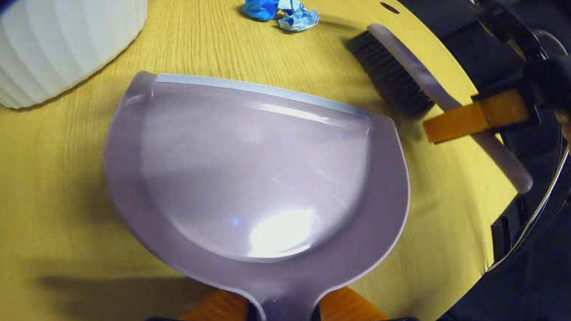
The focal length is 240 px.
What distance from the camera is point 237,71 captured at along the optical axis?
18.8 centimetres

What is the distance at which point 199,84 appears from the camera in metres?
0.156

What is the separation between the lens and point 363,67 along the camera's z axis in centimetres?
24.3

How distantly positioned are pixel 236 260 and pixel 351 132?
131 mm

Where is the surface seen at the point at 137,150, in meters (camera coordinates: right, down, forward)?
(-0.093, -0.010, 0.130)

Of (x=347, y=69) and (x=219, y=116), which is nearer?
(x=219, y=116)

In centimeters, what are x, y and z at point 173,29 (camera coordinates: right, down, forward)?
(-10.9, -15.4, 18.7)

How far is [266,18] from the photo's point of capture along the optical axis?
21.7 centimetres

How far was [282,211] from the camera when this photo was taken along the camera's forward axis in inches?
5.80

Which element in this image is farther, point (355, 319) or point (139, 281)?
point (139, 281)

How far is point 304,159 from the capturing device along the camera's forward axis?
0.532 ft

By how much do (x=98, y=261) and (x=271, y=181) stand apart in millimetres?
135

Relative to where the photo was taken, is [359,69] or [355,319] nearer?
[355,319]

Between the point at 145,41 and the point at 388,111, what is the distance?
0.842 feet

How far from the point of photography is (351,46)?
0.825 ft

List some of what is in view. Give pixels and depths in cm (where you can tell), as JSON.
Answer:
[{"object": "dustpan", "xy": [252, 170], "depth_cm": 15.1}, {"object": "yellow desktop", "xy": [21, 200]}]

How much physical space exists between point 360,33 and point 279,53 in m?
0.146

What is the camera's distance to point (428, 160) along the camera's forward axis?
0.756 ft
